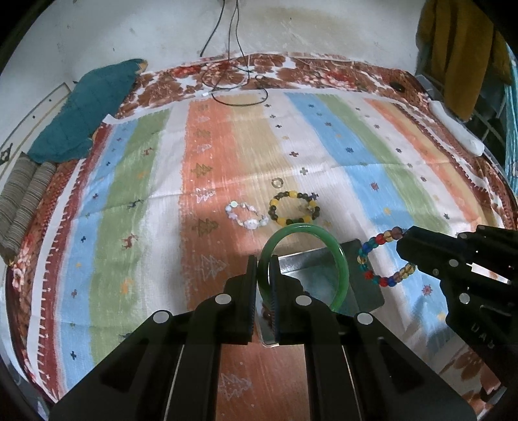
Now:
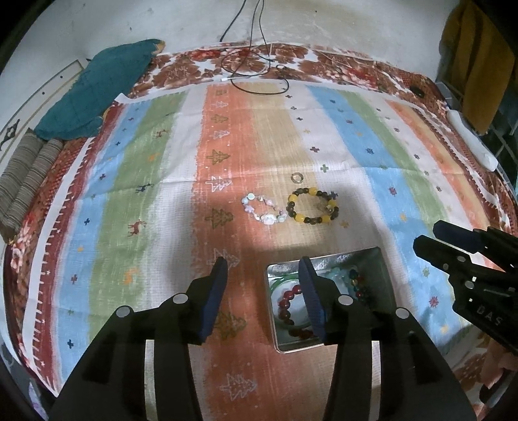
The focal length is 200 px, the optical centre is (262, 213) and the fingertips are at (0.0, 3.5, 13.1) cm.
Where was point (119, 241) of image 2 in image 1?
[114, 255]
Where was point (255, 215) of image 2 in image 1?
[239, 221]
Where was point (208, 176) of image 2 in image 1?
[193, 188]
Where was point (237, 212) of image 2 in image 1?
[221, 220]
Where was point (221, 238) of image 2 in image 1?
[208, 245]
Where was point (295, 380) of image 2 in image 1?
[289, 378]
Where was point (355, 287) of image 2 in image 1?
[339, 281]
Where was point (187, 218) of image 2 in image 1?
[176, 229]
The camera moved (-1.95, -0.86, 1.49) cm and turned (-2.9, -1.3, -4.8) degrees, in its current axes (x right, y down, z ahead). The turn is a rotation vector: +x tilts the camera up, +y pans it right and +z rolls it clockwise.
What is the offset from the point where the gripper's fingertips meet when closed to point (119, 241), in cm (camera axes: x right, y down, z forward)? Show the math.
Match in image 1: (114, 255)
Lens distortion: too large to triangulate
Estimated depth ~ 25.7 cm
Right of the camera ~ -22.9 cm
Down from the camera ~ 4.5 cm
Offset = (right, down, depth) - fingertips = (-22.9, 4.5, 25.7) - (0.0, 3.5, 13.1) = (-22.9, 1.0, 12.6) cm
If I closed now, would that point be between the fingertips? no
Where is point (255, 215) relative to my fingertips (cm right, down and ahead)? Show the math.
Match in image 1: (239, 221)
Lens distortion: small
With the camera's turn undone = (239, 221) rotated by (2.9, 1.3, 4.8) degrees = (243, 209)
Disparity in x = 243 - 255 = -12 px
Pixels from centre = 243 - 262 = -19 px
Depth = (focal length * move right - pixels from centre * move ahead) / disparity = (200 * (-1.95) - (-19) * 1.49) / (-12) = (-390 - (-28.31)) / (-12) = -361.69 / (-12) = 30.1 cm
Right of the camera = (x - centre x) * depth / focal length = (255 - 262) * 30.1 / 200 = -1.1 cm
Down from the camera = (y - centre y) * depth / focal length = (215 - 213) * 30.1 / 200 = 0.3 cm
Offset = (right, down, depth) - fingertips = (-1.1, 0.3, 30.1) - (0.0, 3.5, 13.1) = (-1.1, -3.2, 17.0) cm
If I closed now, would that point be between the fingertips? no
